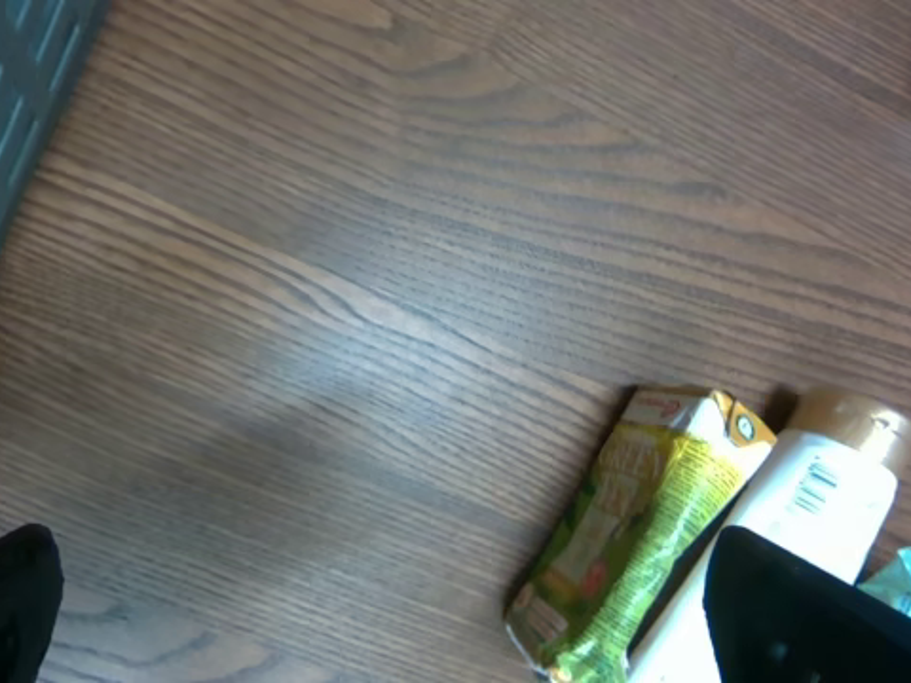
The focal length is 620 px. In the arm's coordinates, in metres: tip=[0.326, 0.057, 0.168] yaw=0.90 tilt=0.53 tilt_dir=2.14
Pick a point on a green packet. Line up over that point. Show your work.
Green packet: pixel (684, 452)
Spot straight below the gripper: (295, 437)
Gap right in the image ~ 0.150 m
Gap up in the image ~ -0.002 m
Image right, in the arm's axes = (cos(yaw), sin(yaw)) = (cos(0.90), sin(0.90)) = (0.622, 0.783)
Image up, in the arm's axes = (-sin(yaw), cos(yaw)) = (-0.783, 0.622)
Move = gap right * image right + gap up * image up = 0.150 * (0.622, 0.783) + (-0.002) * (-0.783, 0.622) = (0.095, 0.116) m
Target = tip + move = (0.326, 0.057) + (0.095, 0.116) = (0.421, 0.173) m
Length of the move = sqrt(0.095**2 + 0.116**2) = 0.150 m
Lined up to begin with (within 0.02 m)? 0.150 >= 0.02, so no
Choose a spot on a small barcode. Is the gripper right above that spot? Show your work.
Small barcode: pixel (818, 484)
Spot straight below the gripper: (295, 437)
Gap right in the image ~ 0.226 m
Gap up in the image ~ -0.020 m
Image right, in the arm's axes = (cos(yaw), sin(yaw)) = (cos(0.90), sin(0.90)) = (0.622, 0.783)
Image up, in the arm's axes = (-sin(yaw), cos(yaw)) = (-0.783, 0.622)
Move = gap right * image right + gap up * image up = 0.226 * (0.622, 0.783) + (-0.020) * (-0.783, 0.622) = (0.156, 0.165) m
Target = tip + move = (0.326, 0.057) + (0.156, 0.165) = (0.482, 0.222) m
Length of the move = sqrt(0.156**2 + 0.165**2) = 0.227 m
Lined up (within 0.02 m)? 0.227 >= 0.02, so no
